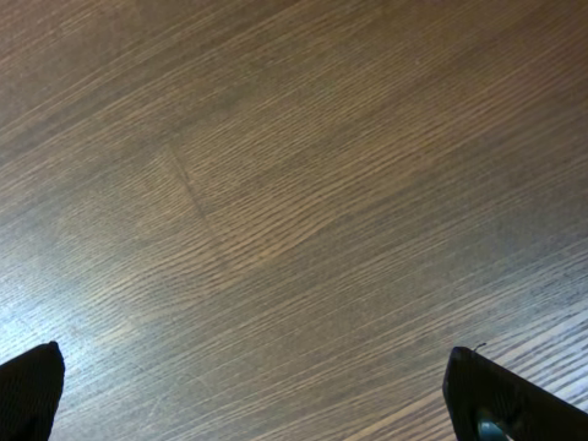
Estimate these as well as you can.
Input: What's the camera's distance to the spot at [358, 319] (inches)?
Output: 10 in
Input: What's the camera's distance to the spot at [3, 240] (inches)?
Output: 10 in
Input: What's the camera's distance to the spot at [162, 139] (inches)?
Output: 10 in
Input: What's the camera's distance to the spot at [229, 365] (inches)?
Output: 10 in
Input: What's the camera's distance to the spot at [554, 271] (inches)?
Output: 10 in
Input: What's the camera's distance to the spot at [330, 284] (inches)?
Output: 10 in
